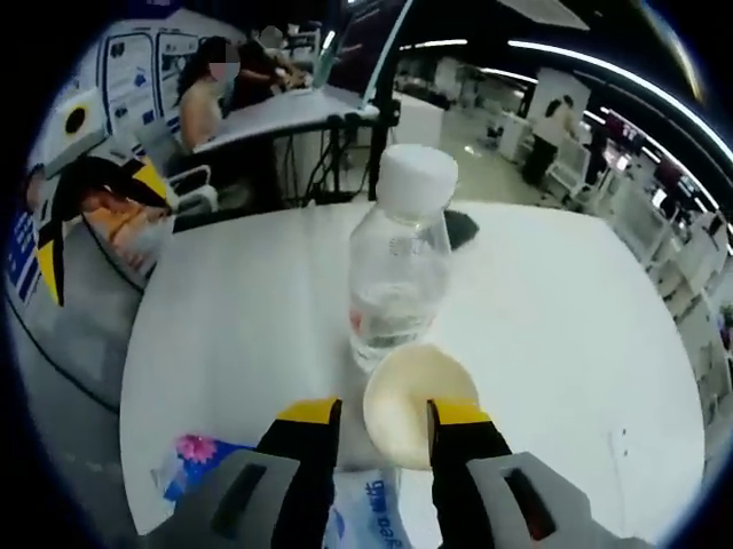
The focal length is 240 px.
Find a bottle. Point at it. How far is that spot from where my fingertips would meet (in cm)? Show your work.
Where the fingertips would meet: at (397, 384), depth ~ 12.8 cm
Bottle: at (397, 245), depth ~ 10.6 cm
Forward = object depth - fingertip depth = 10.6 - 12.8 = -2.2 cm
Right of the fingertips ~ -0.2 cm
Down from the fingertips ~ -7.3 cm
Distance = sqrt(forward**2 + right**2 + down**2) = sqrt((-2.2)**2 + (-0.2)**2 + (-7.3)**2) = 7.6 cm
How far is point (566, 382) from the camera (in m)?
0.207
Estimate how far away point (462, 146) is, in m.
2.917
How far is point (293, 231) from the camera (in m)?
0.324
